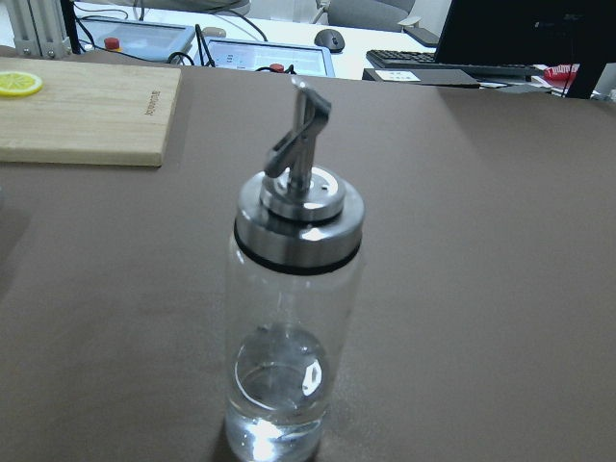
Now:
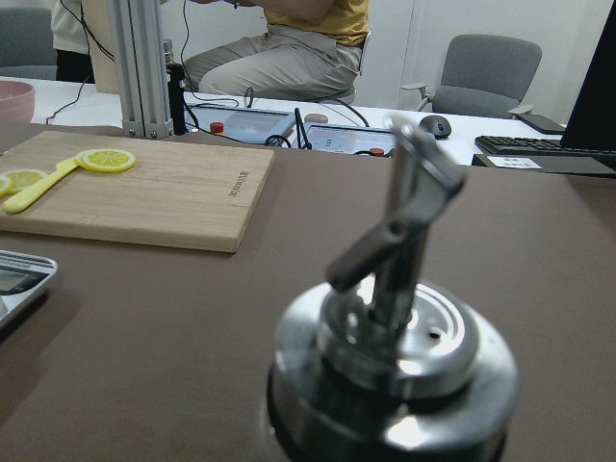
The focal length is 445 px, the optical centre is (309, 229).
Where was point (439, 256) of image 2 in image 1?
[334, 159]
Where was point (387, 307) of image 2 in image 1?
[297, 180]
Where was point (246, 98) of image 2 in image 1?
[136, 9]
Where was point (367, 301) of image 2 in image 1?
[282, 183]
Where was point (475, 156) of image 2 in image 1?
[365, 70]
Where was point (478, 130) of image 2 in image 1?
[369, 44]
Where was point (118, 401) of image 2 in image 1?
[89, 286]
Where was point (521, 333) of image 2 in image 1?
[394, 212]
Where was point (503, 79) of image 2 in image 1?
out of view
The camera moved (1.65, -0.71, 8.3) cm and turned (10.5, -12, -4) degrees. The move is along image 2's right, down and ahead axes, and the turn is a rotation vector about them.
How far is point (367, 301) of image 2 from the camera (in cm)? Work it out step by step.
In image 1: (282, 183)
Lens distortion: small
Corrected for the turn = (282, 183) rotated by (-10.5, 12, 4) degrees = (376, 266)
Shift in y = 266 - 301 = -35 px
Pixels from centre = 266 - 229 = 37 px
Depth = (focal length × move down - pixels from centre × move ahead) / shift = (445 × (-0.71) - 37 × 8.3) / (-35) = (-315.95 - 307.1) / (-35) = -623.05 / (-35) = 17.8 cm
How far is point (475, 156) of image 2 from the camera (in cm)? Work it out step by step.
In image 1: (365, 70)
Lens distortion: small
Corrected for the turn = (365, 70) rotated by (-10.5, 12, 4) degrees = (467, 159)
Shift in x = 467 - 475 = -8 px, too small to triangulate
Depth ≈ 79.5 cm
